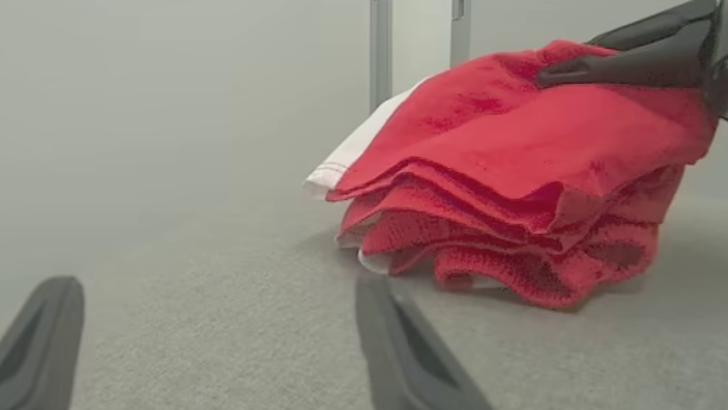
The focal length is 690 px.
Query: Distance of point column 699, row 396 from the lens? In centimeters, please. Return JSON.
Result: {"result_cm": 28.4}
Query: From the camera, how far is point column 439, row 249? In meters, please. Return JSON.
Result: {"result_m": 0.377}
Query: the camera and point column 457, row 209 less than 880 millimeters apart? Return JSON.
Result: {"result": true}
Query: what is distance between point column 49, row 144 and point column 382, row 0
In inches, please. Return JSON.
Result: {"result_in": 27.1}
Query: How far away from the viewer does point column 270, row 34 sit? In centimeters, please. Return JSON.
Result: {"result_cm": 93.8}
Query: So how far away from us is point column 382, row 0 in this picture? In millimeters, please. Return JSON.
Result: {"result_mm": 1184}
